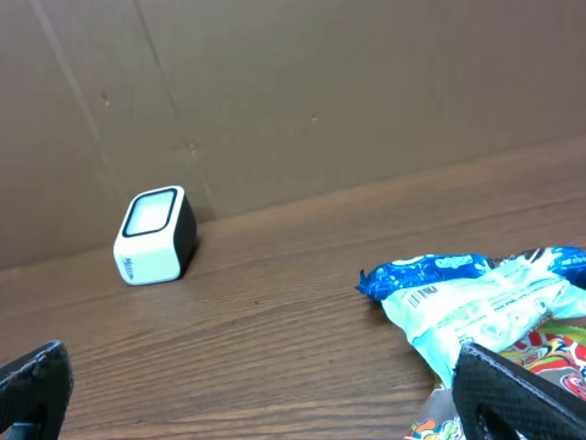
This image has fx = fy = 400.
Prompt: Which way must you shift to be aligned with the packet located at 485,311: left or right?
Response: Right

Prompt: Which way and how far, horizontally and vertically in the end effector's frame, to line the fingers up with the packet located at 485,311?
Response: Right 14.3 centimetres and down 8.7 centimetres

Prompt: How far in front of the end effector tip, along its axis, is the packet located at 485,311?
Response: ~13.4 centimetres

